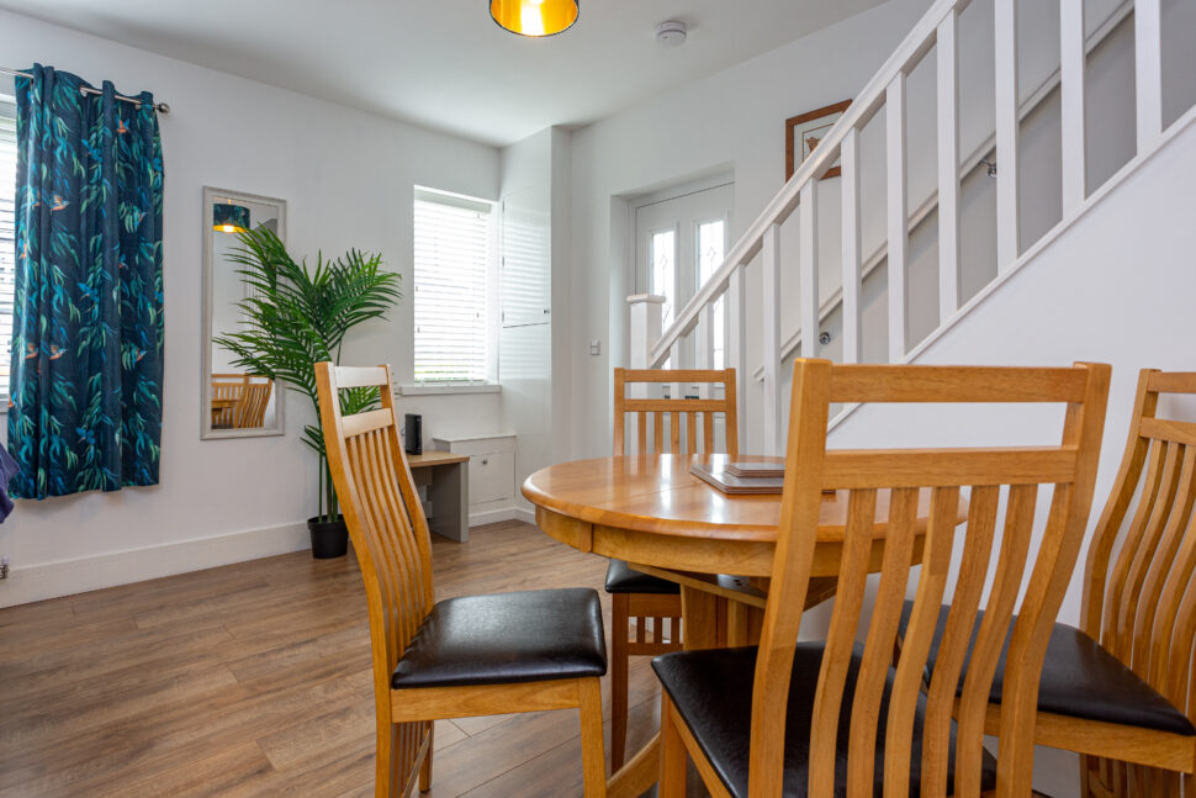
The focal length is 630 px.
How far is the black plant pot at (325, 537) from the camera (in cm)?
354.9
